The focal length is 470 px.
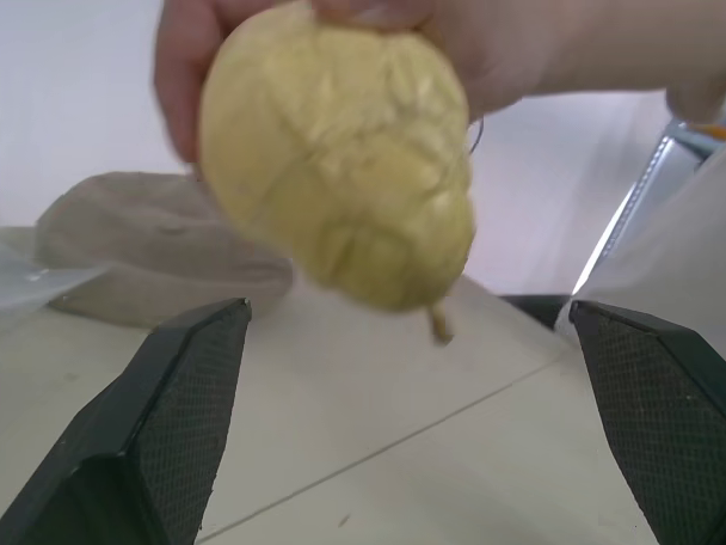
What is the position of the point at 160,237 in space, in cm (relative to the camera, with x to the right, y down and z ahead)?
(-19.5, -3.4, 45.5)

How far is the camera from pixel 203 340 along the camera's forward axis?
0.078 metres

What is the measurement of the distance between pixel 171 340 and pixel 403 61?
6.6cm

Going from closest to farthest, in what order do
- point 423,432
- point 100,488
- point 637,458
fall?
point 100,488, point 637,458, point 423,432

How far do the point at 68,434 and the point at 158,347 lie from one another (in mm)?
17

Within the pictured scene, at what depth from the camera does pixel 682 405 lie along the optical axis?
68 mm

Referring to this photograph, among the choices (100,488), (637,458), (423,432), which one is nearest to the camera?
(100,488)

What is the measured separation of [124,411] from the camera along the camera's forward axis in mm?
61

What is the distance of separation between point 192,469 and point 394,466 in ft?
1.012

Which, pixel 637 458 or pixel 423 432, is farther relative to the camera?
pixel 423 432

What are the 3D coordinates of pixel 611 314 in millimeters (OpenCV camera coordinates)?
(48, 8, 89)

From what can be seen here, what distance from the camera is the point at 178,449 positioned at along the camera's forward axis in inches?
2.65

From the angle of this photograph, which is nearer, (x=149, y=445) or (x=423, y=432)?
(x=149, y=445)

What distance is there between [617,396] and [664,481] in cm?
1.7

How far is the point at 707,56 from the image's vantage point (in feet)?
0.692

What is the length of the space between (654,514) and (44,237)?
490 mm

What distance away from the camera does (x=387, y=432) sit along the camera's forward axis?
387 mm

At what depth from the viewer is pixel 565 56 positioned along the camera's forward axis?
16.9cm

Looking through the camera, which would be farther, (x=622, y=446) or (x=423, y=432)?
(x=423, y=432)

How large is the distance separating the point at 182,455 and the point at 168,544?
0.012 meters

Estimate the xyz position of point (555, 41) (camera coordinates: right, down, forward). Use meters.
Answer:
(0.067, -0.080, 0.162)

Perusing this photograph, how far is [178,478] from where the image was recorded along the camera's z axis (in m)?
0.067

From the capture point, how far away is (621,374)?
0.085 m
